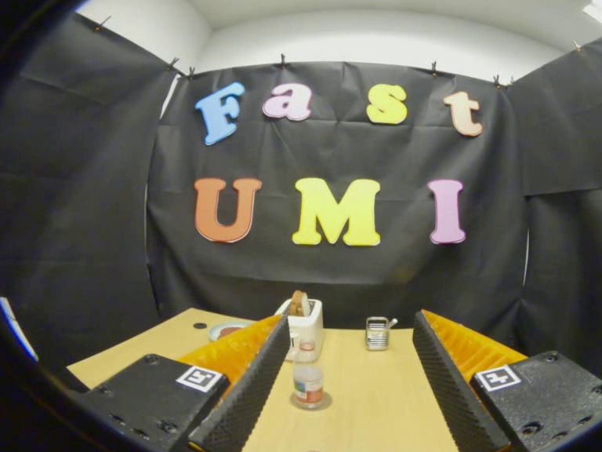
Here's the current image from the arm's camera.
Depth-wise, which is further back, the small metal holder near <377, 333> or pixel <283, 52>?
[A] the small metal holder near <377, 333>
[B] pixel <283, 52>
B
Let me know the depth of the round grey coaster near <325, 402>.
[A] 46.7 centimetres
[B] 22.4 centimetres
A
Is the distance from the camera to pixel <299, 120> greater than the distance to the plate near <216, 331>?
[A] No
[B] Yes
B
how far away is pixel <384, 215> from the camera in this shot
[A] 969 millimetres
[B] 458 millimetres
A
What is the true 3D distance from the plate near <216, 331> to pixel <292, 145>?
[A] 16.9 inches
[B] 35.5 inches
B
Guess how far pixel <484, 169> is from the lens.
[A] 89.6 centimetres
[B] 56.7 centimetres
A
